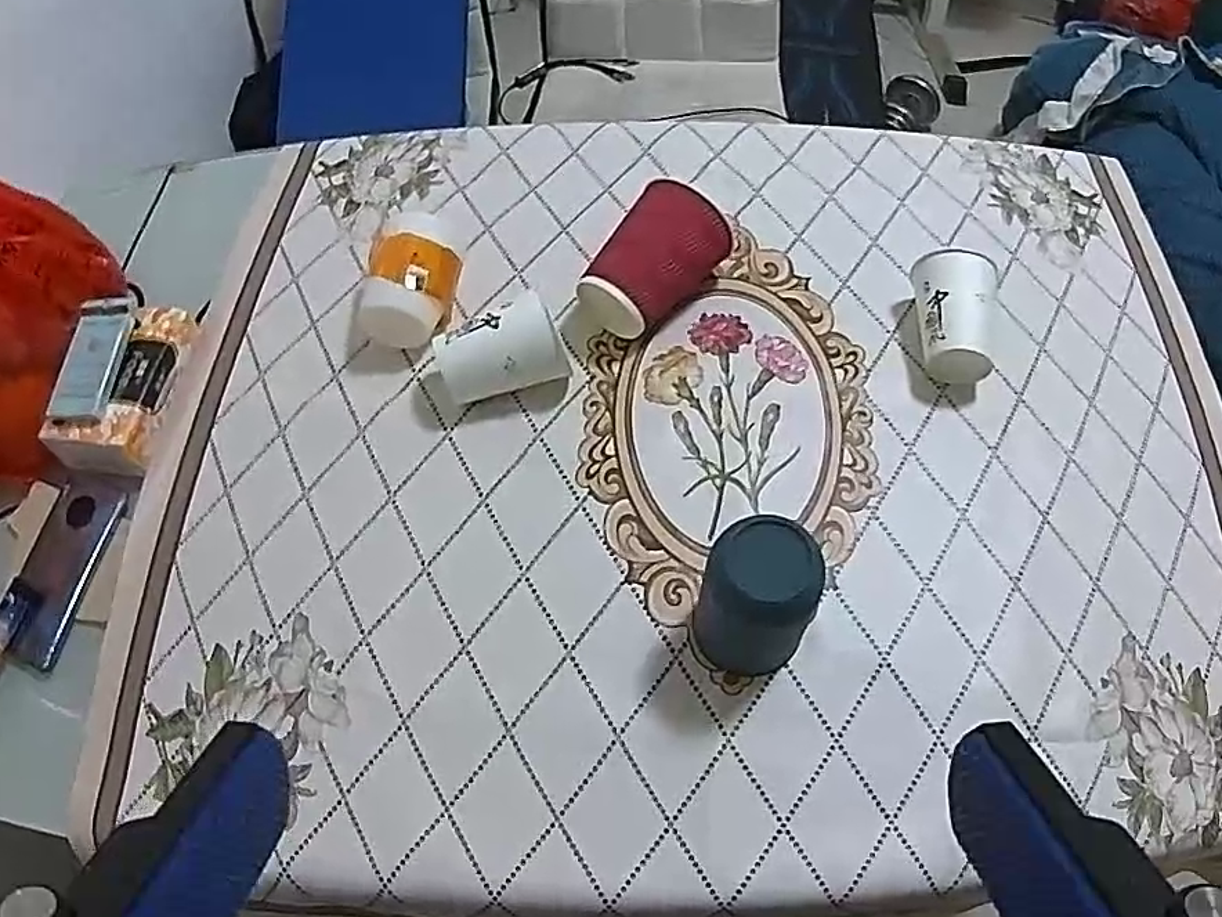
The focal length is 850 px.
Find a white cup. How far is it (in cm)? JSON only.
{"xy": [499, 352], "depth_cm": 58.1}
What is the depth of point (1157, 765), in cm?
47.0
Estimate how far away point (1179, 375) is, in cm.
62.4
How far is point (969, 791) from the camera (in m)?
0.102
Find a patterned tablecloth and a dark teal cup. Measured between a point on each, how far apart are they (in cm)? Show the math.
Patterned tablecloth: at (469, 625), depth ~ 54.1 cm
Dark teal cup: at (758, 588), depth ~ 43.8 cm
Offset in the image plane ~ 17.3 cm
Depth offset = 54.1 - 43.8 = 10.3 cm
Total distance = sqrt(offset in the image plane**2 + depth offset**2) = sqrt(17.3**2 + 10.3**2) = 20.1 cm
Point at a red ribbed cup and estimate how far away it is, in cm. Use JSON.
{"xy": [653, 255], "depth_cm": 60.9}
